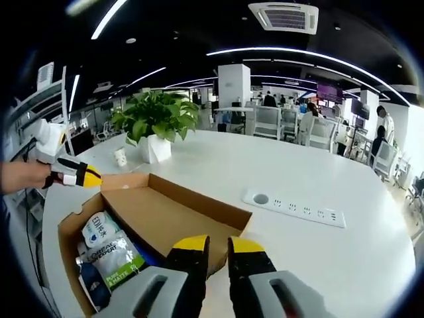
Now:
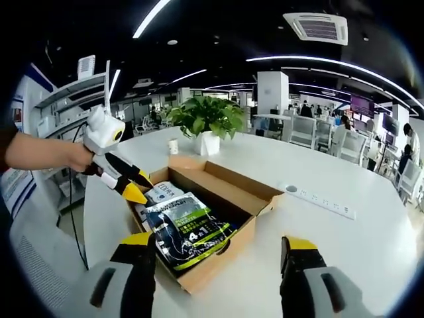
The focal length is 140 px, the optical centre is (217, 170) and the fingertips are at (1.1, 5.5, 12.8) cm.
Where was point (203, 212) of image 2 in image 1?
[135, 266]
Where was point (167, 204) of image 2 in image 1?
[97, 251]
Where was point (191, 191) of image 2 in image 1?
[123, 227]
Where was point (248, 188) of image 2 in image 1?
[203, 209]
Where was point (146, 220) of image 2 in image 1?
[81, 273]
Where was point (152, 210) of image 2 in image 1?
[83, 260]
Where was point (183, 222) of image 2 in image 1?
[115, 279]
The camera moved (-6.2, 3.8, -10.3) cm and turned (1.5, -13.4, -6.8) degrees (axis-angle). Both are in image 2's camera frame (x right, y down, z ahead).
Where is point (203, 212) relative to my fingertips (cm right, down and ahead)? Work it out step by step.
Match in image 1: (135, 266)
Lens distortion: too large to triangulate
Depth ~ 25.0 cm
Right of the camera ~ -2.7 cm
Down from the camera ~ 7.8 cm
From the fingertips = (right, down, depth) - fingertips = (-2.7, 7.8, 25.0) - (1.1, 5.5, 12.8) = (-3.8, 2.3, 12.2) cm
Is that point where the fingertips would close? no
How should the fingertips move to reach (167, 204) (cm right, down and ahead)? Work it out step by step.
Match in image 1: (97, 251)
Lens distortion: too large to triangulate
Depth ~ 27.0 cm
Right of the camera ~ -10.4 cm
Down from the camera ~ 7.0 cm
From the fingertips = (right, down, depth) - fingertips = (-10.4, 7.0, 27.0) - (1.1, 5.5, 12.8) = (-11.5, 1.5, 14.2) cm
Is that point where the fingertips would close? no
